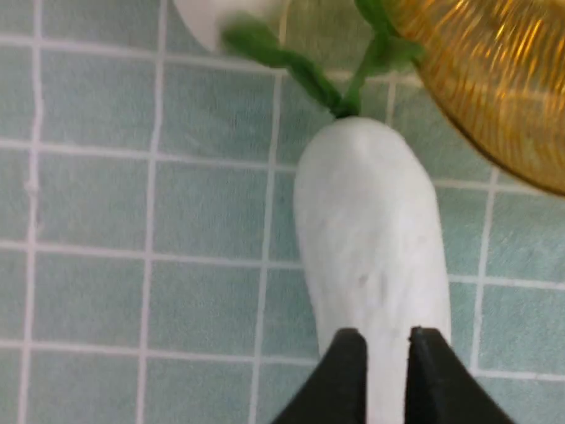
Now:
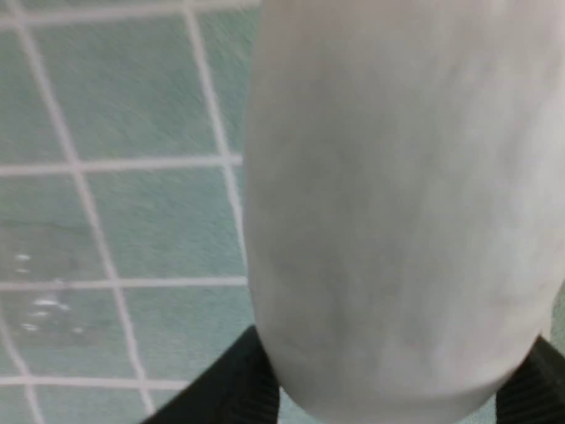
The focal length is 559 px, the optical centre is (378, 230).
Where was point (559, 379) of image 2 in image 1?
on the gripper
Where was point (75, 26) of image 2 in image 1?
out of view
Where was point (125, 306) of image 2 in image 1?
out of view
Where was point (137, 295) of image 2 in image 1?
out of view
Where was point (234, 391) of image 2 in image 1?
on the gripper
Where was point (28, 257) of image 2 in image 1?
out of view
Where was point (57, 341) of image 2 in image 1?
out of view
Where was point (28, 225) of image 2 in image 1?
out of view
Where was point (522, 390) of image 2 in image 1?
on the gripper
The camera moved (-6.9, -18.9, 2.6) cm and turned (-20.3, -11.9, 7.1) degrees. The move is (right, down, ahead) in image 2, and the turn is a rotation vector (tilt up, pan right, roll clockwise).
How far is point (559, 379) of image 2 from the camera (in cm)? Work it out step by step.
In image 1: it moves with the camera, so can't triangulate
Estimated depth ≈ 9.1 cm
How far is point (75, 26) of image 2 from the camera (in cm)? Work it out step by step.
In image 1: out of view, so can't triangulate
Estimated depth ≈ 15.2 cm
